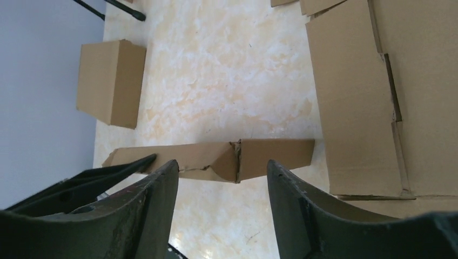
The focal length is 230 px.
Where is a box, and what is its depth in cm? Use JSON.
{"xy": [112, 60], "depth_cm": 50.4}
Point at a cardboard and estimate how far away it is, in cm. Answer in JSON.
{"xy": [212, 161], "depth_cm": 16.4}
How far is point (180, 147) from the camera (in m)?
0.209
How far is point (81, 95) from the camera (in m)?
0.639
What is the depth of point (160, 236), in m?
0.101
